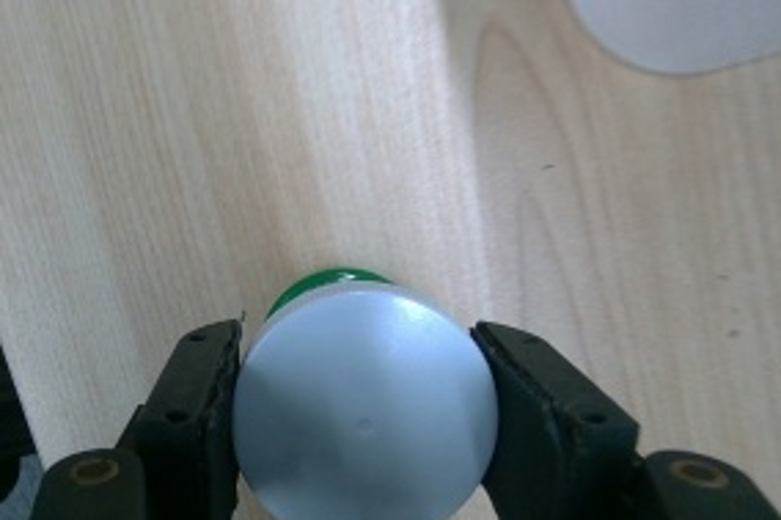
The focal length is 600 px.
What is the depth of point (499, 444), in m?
0.085
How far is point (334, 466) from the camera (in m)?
0.080
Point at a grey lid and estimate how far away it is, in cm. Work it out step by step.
Location: (361, 425)
Opposite edges: (235, 411), (496, 411)
Apparent size = 496 − 235 = 261 px
Actual size ≈ 3.6 cm
Depth = focal length × actual size / apparent size = 600 × 3.6 / 261 = 8.3 cm
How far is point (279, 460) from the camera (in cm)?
8.0
